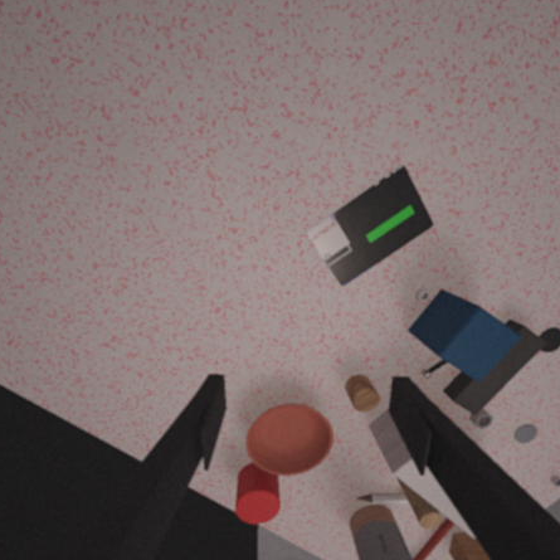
the cube @ x=463, y=334 distance from lens = 19.5 centimetres
depth at the nut @ x=425, y=295 = 23.2 centimetres
true distance the bolt @ x=433, y=369 to the bowl @ x=290, y=439 = 14.7 centimetres
pixel x=193, y=517 distance from viewpoint = 56.2 centimetres
depth to the bolt @ x=433, y=369 = 24.7 centimetres
nearer of the bowl @ x=290, y=439 and the card @ x=371, y=227 = the card
the block @ x=498, y=376 distance from lens = 24.3 centimetres
